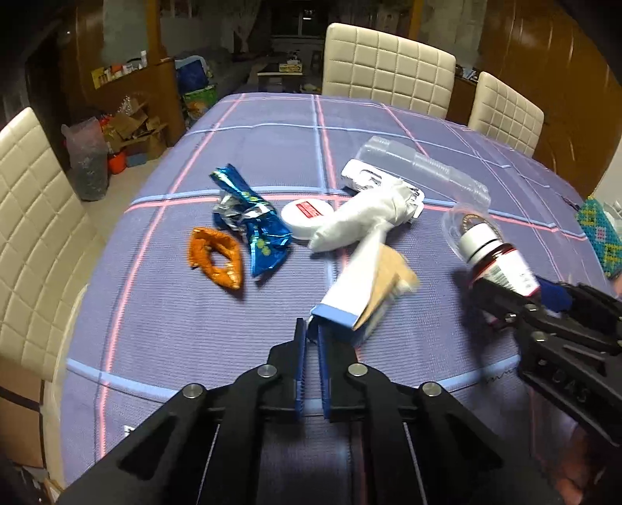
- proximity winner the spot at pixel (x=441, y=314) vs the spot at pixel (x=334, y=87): the spot at pixel (x=441, y=314)
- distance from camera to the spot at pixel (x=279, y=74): 2313 mm
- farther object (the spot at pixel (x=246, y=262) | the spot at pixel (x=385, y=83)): the spot at pixel (x=385, y=83)
